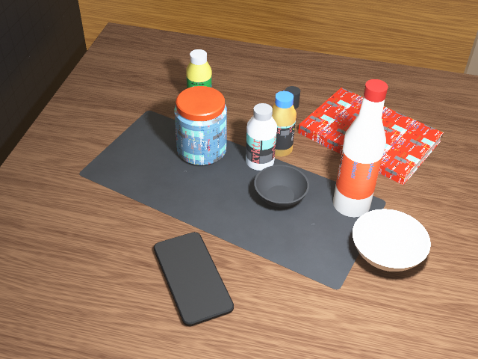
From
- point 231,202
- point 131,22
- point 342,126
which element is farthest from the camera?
point 131,22

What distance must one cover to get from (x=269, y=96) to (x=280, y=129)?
0.599 feet

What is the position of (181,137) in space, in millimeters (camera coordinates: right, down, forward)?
(-96, -70, 1025)

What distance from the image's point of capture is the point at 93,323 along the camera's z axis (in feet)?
2.727

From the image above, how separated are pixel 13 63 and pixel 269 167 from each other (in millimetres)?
535

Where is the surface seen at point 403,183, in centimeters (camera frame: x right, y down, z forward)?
(27.4, 0.7, 103.1)

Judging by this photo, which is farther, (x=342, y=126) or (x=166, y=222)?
(x=342, y=126)

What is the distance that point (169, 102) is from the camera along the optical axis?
1.182m

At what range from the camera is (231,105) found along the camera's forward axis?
1178 millimetres

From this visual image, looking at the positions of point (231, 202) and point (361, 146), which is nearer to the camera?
point (361, 146)

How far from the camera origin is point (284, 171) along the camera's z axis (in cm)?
101.9

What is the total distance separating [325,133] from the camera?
1.094 meters

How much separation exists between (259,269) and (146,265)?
0.542ft

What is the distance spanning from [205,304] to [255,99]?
0.480 metres

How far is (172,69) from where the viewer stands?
1261mm

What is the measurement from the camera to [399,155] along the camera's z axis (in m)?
1.057

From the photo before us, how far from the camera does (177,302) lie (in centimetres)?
84.8

